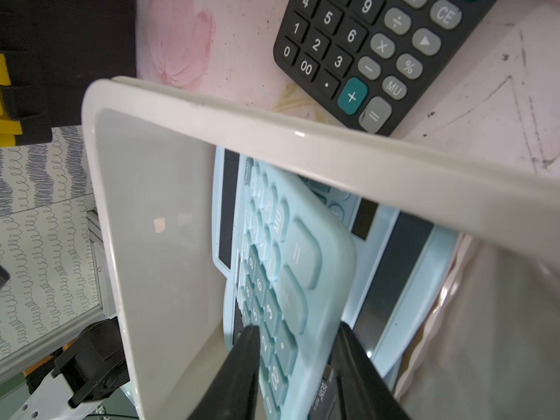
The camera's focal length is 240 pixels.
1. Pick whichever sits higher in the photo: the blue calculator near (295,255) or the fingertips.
The blue calculator near (295,255)
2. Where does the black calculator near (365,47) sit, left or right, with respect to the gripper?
Right
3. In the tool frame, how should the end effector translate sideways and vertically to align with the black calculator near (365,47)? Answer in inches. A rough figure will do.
2 in to the right, 4 in up
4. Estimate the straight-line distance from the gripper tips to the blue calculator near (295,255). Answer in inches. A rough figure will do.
1 in
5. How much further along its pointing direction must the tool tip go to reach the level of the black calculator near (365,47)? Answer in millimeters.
127 mm
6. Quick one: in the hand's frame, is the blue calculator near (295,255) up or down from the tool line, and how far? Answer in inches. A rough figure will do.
1 in up
